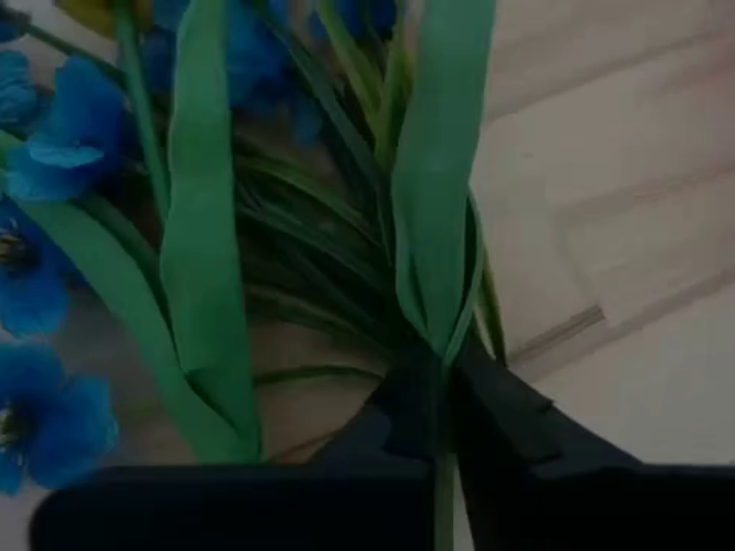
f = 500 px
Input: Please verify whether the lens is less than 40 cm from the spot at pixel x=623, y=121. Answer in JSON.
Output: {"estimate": true}
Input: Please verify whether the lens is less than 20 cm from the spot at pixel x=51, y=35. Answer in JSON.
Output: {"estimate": true}
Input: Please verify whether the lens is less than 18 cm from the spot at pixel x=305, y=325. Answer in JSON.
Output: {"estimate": true}
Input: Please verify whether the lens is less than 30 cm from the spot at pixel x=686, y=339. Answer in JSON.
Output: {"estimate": true}
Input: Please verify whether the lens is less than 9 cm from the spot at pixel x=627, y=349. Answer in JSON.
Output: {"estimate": false}
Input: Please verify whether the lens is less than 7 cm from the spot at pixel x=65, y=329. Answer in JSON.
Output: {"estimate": false}
